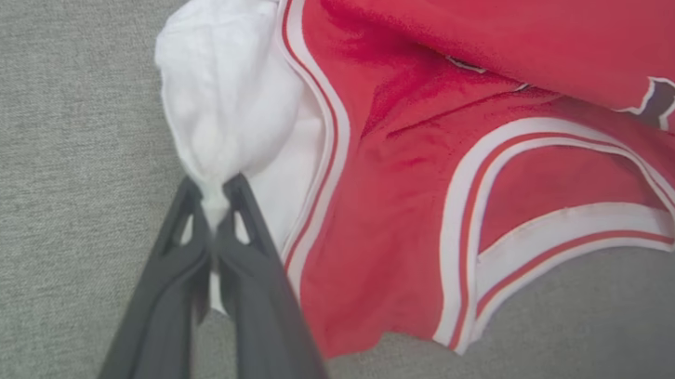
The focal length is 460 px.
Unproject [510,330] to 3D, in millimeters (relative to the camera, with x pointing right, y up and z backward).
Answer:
(72, -60, -219)

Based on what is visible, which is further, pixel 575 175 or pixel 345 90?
pixel 575 175

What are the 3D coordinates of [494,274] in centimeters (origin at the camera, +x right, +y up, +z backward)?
(6.6, -3.6, -21.9)

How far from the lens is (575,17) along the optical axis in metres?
0.295

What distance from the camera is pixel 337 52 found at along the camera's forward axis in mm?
211

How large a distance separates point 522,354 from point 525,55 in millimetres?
136

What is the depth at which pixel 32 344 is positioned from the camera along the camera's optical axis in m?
0.142

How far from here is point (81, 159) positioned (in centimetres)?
16.5

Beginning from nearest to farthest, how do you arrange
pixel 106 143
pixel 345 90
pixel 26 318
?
1. pixel 26 318
2. pixel 106 143
3. pixel 345 90

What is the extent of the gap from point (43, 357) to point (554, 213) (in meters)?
0.229

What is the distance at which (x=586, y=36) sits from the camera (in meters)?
0.283

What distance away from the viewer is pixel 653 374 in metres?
0.245

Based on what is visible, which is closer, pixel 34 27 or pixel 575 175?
pixel 34 27

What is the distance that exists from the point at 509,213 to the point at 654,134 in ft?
0.312

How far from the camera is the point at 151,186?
17.2cm

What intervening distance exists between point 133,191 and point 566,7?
0.276 meters

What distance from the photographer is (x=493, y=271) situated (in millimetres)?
219
